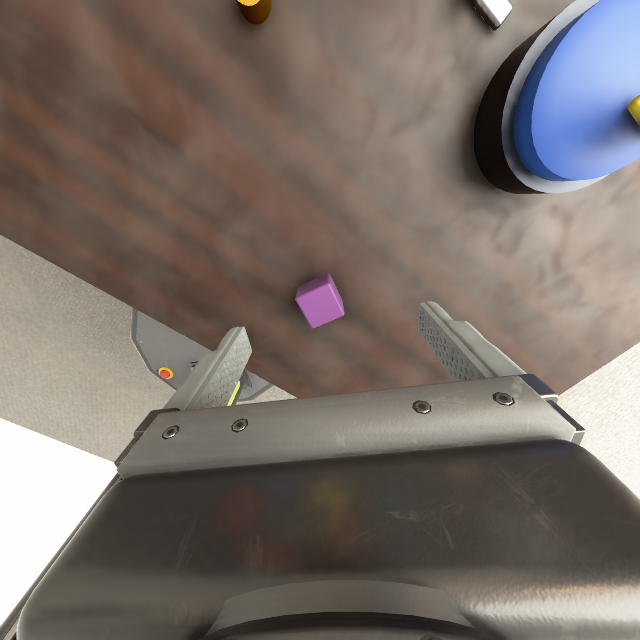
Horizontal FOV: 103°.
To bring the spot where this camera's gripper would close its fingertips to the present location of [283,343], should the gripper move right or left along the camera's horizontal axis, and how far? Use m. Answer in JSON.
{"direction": "left", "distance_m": 0.040}

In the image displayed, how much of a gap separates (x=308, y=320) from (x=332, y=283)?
33mm

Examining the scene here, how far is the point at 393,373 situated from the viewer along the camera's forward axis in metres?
0.24

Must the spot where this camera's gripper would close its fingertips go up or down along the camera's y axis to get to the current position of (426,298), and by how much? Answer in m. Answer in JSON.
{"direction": "up", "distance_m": 0.023}

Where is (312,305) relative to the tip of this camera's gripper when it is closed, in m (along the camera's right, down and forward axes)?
(-0.013, -0.016, 0.017)

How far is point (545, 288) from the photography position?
0.20m

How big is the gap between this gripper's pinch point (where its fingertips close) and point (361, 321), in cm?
6.0

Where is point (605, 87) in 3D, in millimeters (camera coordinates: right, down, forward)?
(130, -106, 114)

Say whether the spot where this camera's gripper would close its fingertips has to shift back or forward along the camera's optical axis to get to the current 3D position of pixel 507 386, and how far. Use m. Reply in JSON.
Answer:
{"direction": "back", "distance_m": 0.095}

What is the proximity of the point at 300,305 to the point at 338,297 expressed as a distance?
0.096 ft

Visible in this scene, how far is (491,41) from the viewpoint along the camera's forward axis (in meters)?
0.14

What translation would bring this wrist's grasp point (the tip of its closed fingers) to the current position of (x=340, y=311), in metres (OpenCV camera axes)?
(0.008, -0.012, 0.018)

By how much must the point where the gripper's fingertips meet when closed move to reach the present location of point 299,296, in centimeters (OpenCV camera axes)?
(-2.2, -2.2, 1.5)

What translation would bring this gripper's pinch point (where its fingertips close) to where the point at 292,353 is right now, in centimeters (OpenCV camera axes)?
(-3.3, 2.6, 6.8)

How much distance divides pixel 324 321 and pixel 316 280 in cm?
3.3

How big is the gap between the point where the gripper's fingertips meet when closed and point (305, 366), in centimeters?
8.7

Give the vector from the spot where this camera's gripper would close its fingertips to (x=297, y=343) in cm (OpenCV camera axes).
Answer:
(-2.8, 1.6, 6.4)

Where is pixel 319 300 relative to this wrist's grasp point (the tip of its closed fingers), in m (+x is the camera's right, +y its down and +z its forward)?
(-0.008, -0.019, 0.015)

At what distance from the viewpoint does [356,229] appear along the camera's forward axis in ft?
0.60

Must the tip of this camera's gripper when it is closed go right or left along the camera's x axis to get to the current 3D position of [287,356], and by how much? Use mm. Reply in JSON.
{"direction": "left", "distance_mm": 37}
